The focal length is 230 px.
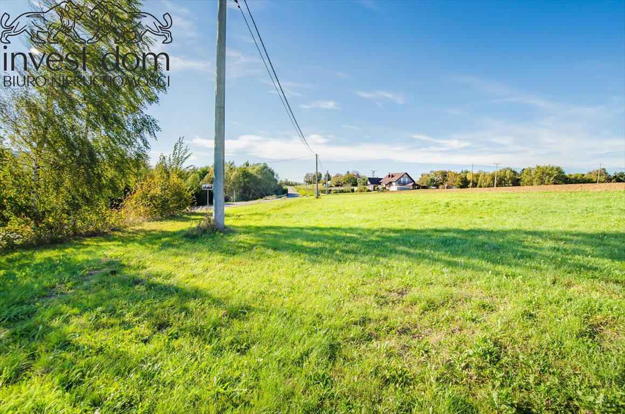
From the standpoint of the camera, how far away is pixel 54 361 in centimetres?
201

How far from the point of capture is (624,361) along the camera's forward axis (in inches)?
80.5

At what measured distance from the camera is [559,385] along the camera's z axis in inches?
72.9

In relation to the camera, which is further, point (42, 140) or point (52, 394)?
point (42, 140)

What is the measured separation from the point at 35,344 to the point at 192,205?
17.8 meters

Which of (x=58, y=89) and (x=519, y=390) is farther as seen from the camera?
(x=58, y=89)

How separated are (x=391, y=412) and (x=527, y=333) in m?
1.87

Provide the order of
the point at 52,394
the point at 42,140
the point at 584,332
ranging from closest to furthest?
the point at 52,394 < the point at 584,332 < the point at 42,140

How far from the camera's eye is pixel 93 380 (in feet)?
6.04

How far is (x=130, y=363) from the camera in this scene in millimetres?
2006

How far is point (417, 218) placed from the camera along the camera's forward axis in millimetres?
11211

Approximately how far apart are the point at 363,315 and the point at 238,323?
1.50 m

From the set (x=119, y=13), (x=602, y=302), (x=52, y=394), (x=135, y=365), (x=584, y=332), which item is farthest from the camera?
(x=119, y=13)

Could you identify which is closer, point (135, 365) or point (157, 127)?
point (135, 365)

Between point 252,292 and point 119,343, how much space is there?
156 centimetres

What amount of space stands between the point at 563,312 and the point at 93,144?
1279 cm

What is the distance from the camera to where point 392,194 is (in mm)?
34000

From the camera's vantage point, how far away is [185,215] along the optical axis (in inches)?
645

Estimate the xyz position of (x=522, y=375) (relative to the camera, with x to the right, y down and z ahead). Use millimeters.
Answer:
(1769, 1421, 1952)

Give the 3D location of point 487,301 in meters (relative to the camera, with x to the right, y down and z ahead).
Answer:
(2.40, 1.30, 3.18)

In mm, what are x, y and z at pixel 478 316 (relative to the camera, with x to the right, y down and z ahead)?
(2022, 1336, 2818)

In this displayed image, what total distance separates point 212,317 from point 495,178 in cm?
7833

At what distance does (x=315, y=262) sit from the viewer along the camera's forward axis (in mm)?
4969
